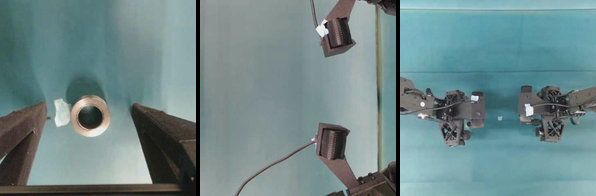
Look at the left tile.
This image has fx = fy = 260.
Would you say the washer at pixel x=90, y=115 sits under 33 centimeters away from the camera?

Yep

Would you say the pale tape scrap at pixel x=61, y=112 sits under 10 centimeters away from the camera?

Nope

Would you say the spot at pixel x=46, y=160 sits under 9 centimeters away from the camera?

Nope

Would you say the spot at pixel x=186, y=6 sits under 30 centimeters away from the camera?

Yep

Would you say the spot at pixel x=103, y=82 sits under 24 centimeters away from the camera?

Yep

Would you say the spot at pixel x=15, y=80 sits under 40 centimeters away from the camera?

Yep

